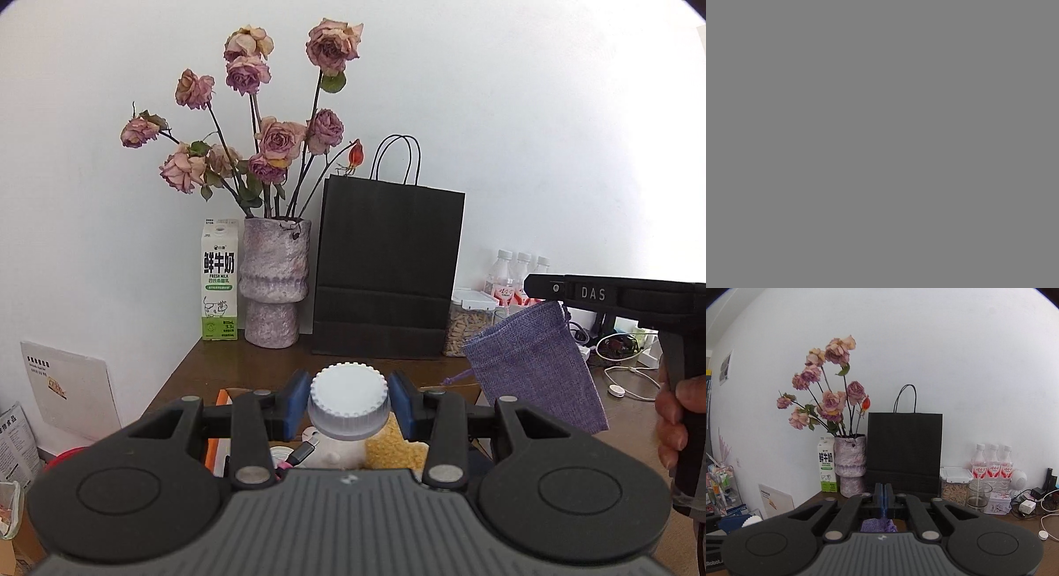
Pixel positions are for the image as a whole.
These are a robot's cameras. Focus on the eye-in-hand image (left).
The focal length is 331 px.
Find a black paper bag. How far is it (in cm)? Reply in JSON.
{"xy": [388, 270], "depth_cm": 59.5}
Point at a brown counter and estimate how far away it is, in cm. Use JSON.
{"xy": [248, 359], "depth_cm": 56.1}
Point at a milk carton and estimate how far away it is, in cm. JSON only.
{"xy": [220, 279], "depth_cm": 58.5}
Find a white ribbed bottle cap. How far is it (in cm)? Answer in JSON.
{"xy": [349, 401], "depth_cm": 13.8}
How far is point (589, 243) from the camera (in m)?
0.73
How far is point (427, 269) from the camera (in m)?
0.59
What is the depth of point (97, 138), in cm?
56.4
